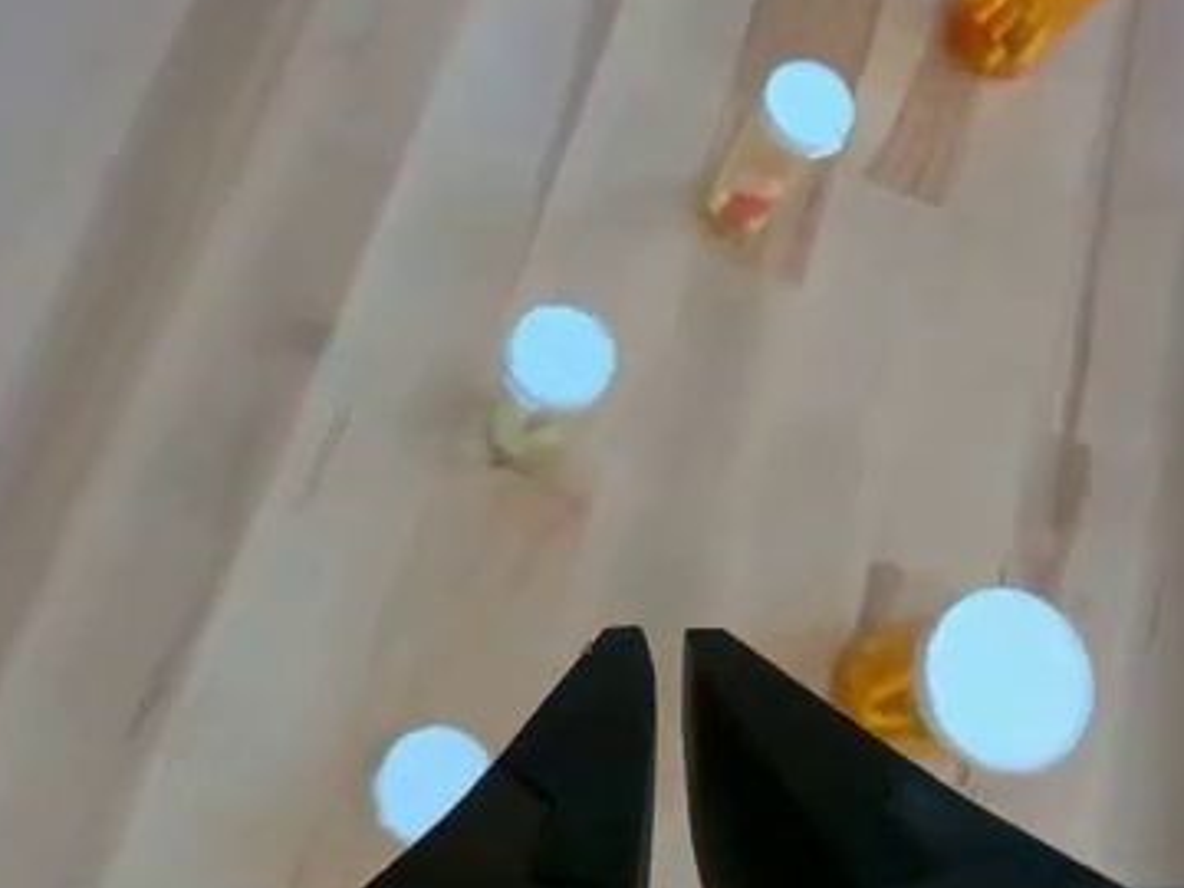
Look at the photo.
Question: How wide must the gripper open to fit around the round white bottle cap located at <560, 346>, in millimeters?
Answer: approx. 28 millimeters

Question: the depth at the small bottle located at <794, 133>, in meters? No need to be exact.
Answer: approx. 0.29 meters

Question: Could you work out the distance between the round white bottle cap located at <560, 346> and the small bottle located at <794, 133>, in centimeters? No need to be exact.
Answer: approx. 9 centimeters

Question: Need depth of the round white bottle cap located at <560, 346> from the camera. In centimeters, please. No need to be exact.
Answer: approx. 26 centimeters

